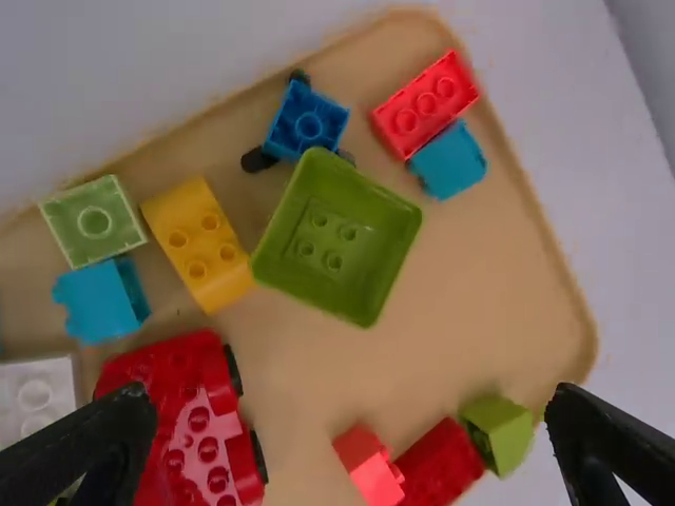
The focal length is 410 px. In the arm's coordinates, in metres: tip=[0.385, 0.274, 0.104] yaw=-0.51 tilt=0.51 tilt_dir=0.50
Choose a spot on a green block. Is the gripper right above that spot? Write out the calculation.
Green block: pixel (92, 218)
Going straight down, the gripper lands at: (276, 314)
Gap right in the image ≈ -0.083 m
Gap up in the image ≈ 0.050 m
Image right, in the arm's axes = (cos(yaw), sin(yaw)) = (cos(-0.51), sin(-0.51)) = (0.873, -0.488)
Image up, in the arm's axes = (-sin(yaw), cos(yaw)) = (0.488, 0.873)
Move = gap right * image right + gap up * image up = -0.083 * (0.873, -0.488) + 0.050 * (0.488, 0.873) = (-0.048, 0.084) m
Goal = tip + move = (0.385, 0.274) + (-0.048, 0.084) = (0.337, 0.358) m
Distance to move = sqrt((-0.048)^2 + 0.084^2) = 0.097 m
Lined up (within 0.02 m)? 0.097 >= 0.02, so no
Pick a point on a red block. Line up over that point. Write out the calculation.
Red block: pixel (416, 115)
Going straight down, the gripper lands at: (276, 314)
Gap right in the image ≈ 0.077 m
Gap up in the image ≈ 0.111 m
Image right, in the arm's axes = (cos(yaw), sin(yaw)) = (cos(-0.51), sin(-0.51)) = (0.873, -0.488)
Image up, in the arm's axes = (-sin(yaw), cos(yaw)) = (0.488, 0.873)
Move = gap right * image right + gap up * image up = 0.077 * (0.873, -0.488) + 0.111 * (0.488, 0.873) = (0.121, 0.059) m
Goal = tip + move = (0.385, 0.274) + (0.121, 0.059) = (0.506, 0.333) m
Distance to move = sqrt(0.121^2 + 0.059^2) = 0.135 m
Already lined up (within 0.02 m)? 0.135 >= 0.02, so no
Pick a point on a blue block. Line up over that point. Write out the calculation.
Blue block: pixel (101, 295)
Going straight down, the gripper lands at: (276, 314)
Gap right in the image ≈ -0.078 m
Gap up in the image ≈ 0.016 m
Image right, in the arm's axes = (cos(yaw), sin(yaw)) = (cos(-0.51), sin(-0.51)) = (0.873, -0.488)
Image up, in the arm's axes = (-sin(yaw), cos(yaw)) = (0.488, 0.873)
Move = gap right * image right + gap up * image up = -0.078 * (0.873, -0.488) + 0.016 * (0.488, 0.873) = (-0.060, 0.052) m
Goal = tip + move = (0.385, 0.274) + (-0.060, 0.052) = (0.325, 0.326) m
Distance to move = sqrt((-0.060)^2 + 0.052^2) = 0.079 m
Already lined up (within 0.02 m)? 0.079 >= 0.02, so no
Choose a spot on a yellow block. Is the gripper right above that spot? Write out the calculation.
Yellow block: pixel (188, 224)
Going straight down, the gripper lands at: (276, 314)
Gap right in the image ≈ -0.042 m
Gap up in the image ≈ 0.047 m
Image right, in the arm's axes = (cos(yaw), sin(yaw)) = (cos(-0.51), sin(-0.51)) = (0.873, -0.488)
Image up, in the arm's axes = (-sin(yaw), cos(yaw)) = (0.488, 0.873)
Move = gap right * image right + gap up * image up = -0.042 * (0.873, -0.488) + 0.047 * (0.488, 0.873) = (-0.014, 0.062) m
Goal = tip + move = (0.385, 0.274) + (-0.014, 0.062) = (0.371, 0.336) m
Distance to move = sqrt((-0.014)^2 + 0.062^2) = 0.064 m
Lined up (within 0.02 m)? 0.064 >= 0.02, so no
